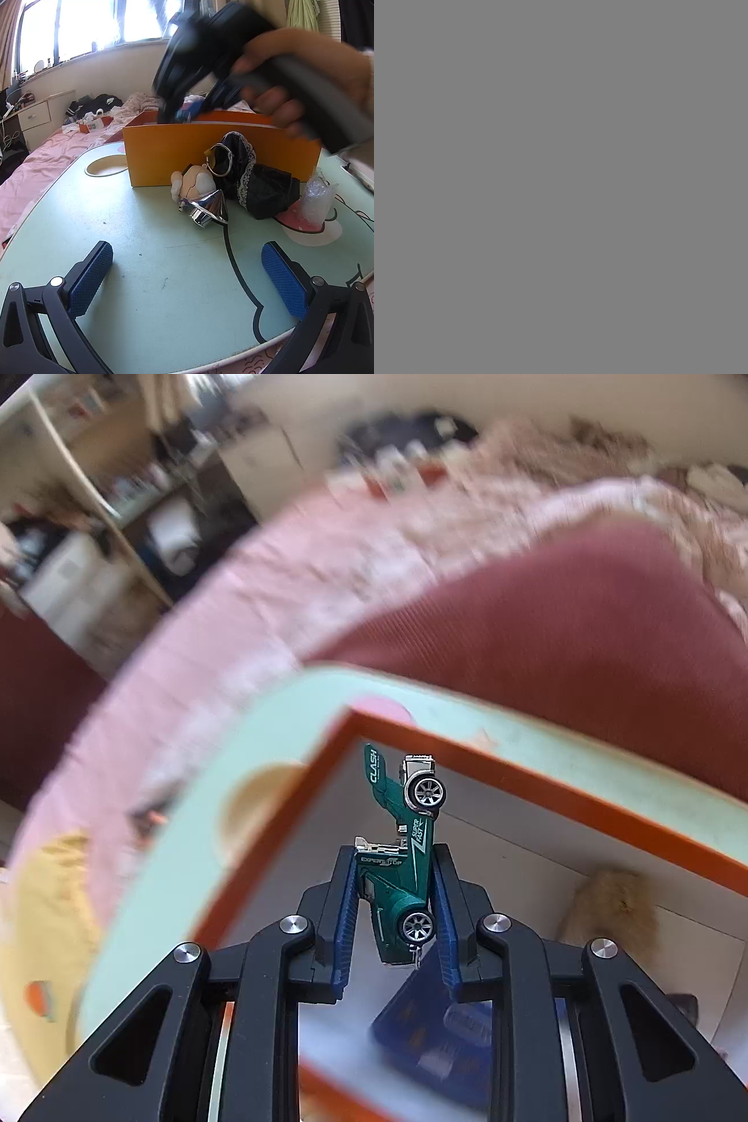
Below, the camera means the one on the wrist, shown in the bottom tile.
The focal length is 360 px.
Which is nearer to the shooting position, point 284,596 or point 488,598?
point 488,598

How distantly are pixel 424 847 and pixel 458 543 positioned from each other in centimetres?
56.2

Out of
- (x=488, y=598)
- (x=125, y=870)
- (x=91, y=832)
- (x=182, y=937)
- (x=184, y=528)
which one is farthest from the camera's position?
(x=184, y=528)

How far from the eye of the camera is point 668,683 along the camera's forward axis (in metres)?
0.148

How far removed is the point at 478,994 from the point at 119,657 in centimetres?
196.3

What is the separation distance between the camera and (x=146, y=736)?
1.835ft

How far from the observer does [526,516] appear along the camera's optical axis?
35.7 cm

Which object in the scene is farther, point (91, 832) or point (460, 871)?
point (91, 832)

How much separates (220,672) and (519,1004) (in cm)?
63.1

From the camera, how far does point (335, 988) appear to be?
2.38 inches

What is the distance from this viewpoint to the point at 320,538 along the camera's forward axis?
73.3 cm

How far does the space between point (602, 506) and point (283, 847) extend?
46.5 cm

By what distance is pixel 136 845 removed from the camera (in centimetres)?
44.2

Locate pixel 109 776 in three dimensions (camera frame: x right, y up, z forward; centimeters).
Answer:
(-51.4, -4.7, 54.4)

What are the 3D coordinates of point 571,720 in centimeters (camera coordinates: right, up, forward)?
(11.3, 1.7, 18.1)

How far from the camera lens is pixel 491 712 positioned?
20.6 cm

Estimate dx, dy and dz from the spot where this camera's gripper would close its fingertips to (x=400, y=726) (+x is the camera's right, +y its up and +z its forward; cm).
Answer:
(0.3, 5.2, 1.5)

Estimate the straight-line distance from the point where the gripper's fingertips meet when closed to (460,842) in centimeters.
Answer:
5.4

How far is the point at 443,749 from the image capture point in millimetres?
137

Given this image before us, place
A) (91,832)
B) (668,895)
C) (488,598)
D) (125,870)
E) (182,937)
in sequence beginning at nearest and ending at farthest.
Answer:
(668,895)
(182,937)
(488,598)
(125,870)
(91,832)

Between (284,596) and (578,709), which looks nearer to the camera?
(578,709)

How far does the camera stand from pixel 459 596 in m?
0.224

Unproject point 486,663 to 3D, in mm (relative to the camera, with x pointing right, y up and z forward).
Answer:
(68, 53, 207)

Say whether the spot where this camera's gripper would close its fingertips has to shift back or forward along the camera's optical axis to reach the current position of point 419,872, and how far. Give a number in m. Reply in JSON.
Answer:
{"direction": "back", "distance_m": 0.028}

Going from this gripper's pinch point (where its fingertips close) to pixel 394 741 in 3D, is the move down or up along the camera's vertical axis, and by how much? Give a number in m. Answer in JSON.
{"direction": "up", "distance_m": 0.046}

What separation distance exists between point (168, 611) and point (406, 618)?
5.950 feet

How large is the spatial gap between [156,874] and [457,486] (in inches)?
35.33
